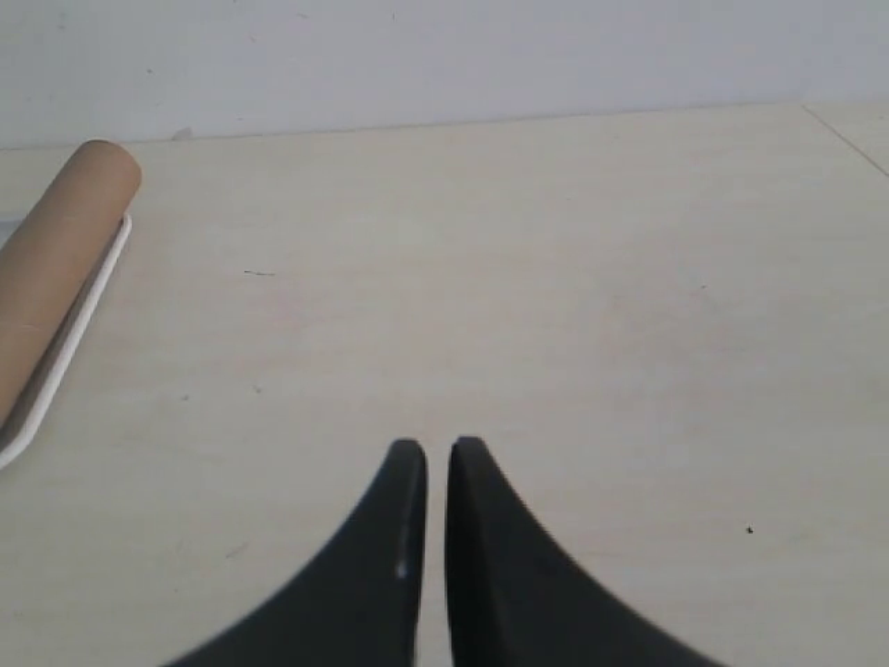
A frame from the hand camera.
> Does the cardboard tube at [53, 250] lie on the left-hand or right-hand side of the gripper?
Left.
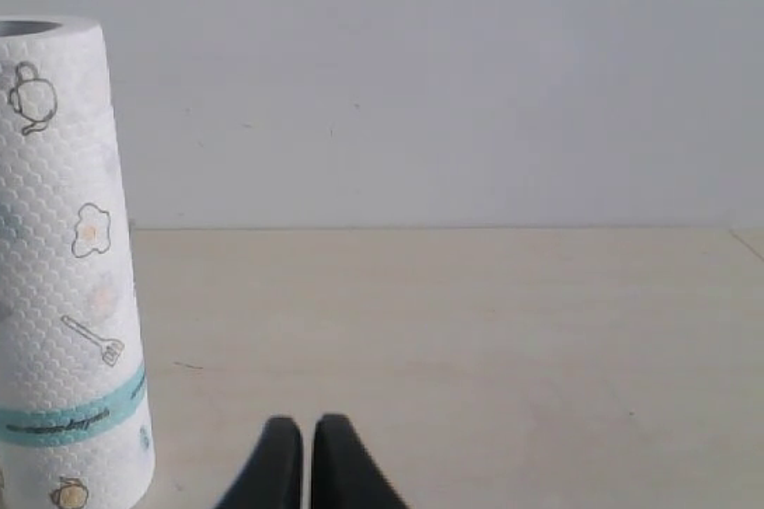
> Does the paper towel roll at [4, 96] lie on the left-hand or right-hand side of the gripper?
Left.
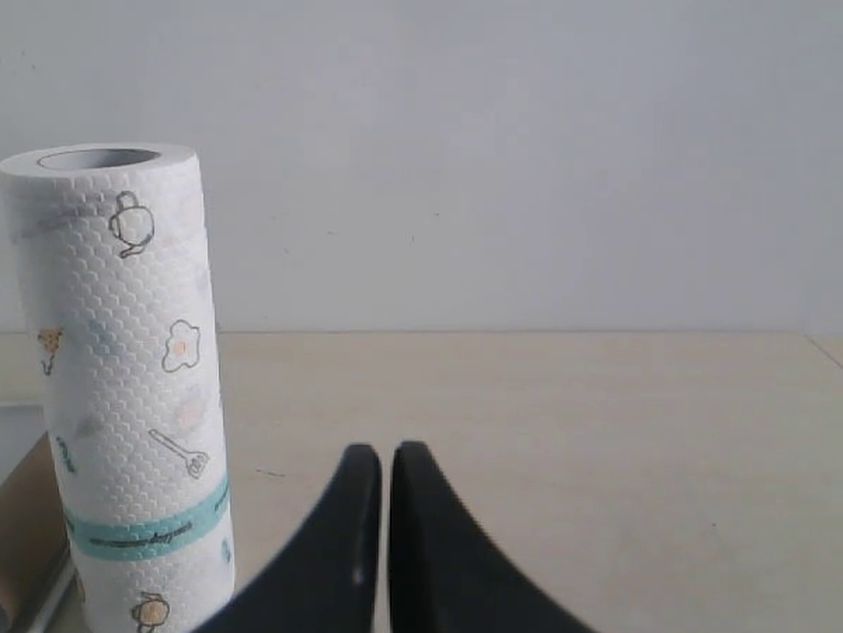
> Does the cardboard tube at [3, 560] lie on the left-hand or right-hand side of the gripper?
Left.
